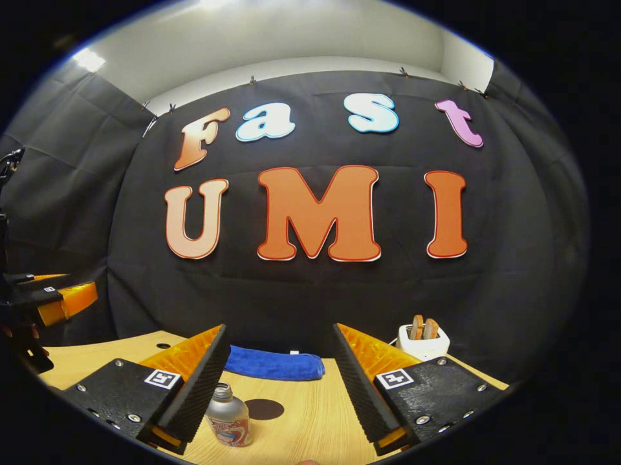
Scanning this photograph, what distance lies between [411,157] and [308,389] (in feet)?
2.432

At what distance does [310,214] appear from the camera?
1.719ft

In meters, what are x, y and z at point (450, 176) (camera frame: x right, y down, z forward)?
(0.418, -0.184, 0.484)

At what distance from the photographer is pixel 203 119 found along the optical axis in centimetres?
66.4

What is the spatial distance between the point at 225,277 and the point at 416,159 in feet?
2.213

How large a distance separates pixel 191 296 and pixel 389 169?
720 millimetres

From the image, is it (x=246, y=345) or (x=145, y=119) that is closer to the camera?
(x=246, y=345)

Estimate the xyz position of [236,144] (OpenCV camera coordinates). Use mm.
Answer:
(-237, -338, 605)

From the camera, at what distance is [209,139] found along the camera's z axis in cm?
63.0

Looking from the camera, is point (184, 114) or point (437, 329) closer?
point (437, 329)

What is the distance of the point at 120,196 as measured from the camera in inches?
23.08

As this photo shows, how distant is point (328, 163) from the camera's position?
54.9 cm

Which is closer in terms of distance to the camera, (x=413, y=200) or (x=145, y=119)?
(x=413, y=200)

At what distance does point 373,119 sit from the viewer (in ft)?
1.855

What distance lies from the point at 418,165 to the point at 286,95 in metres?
0.570

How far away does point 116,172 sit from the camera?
555 millimetres

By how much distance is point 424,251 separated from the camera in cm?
47.9
